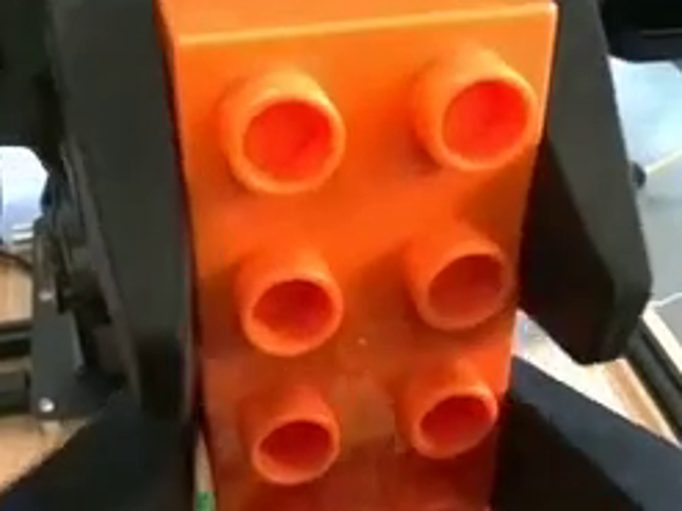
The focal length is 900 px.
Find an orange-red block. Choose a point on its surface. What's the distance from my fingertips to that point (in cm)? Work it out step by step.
Where the fingertips would meet: pixel (343, 394), depth ≈ 10.9 cm
Orange-red block: pixel (360, 67), depth ≈ 7.8 cm
Forward = object depth - fingertip depth = 7.8 - 10.9 = -3.1 cm
Right of the fingertips ≈ -0.2 cm
Down from the fingertips ≈ -3.4 cm
Distance = √(forward² + right² + down²) = √((-3.1)² + (-0.2)² + (-3.4)²) = 4.6 cm
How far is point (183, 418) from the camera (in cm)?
9.2
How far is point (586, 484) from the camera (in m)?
0.075
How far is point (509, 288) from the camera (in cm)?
8.8
